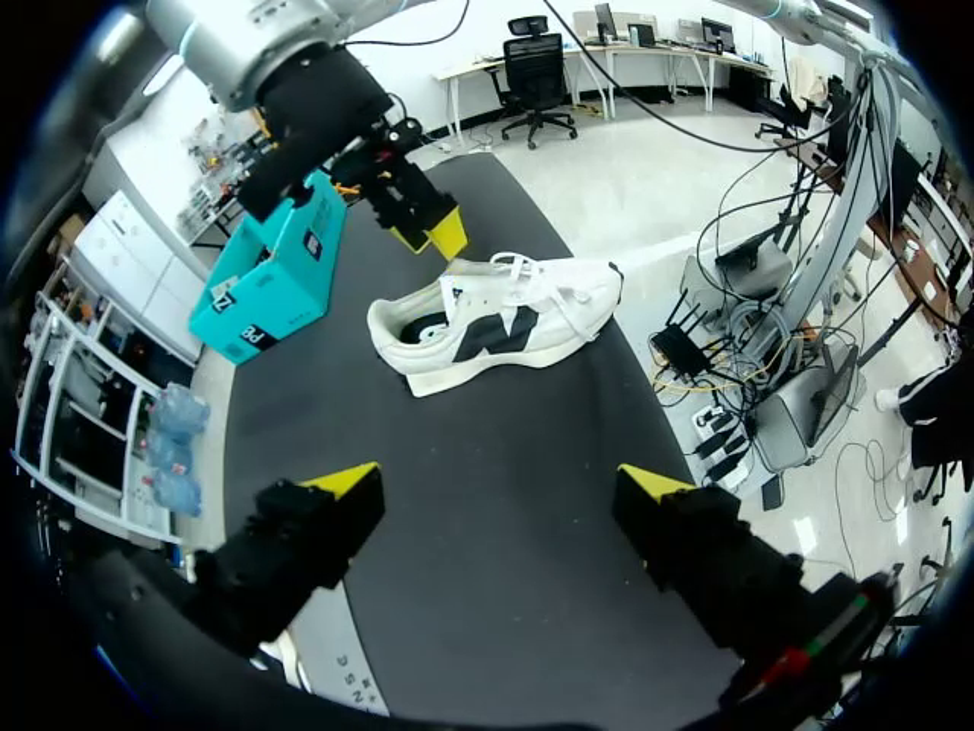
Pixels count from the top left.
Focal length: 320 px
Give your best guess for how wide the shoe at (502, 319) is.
Somewhere near 11.6 centimeters.
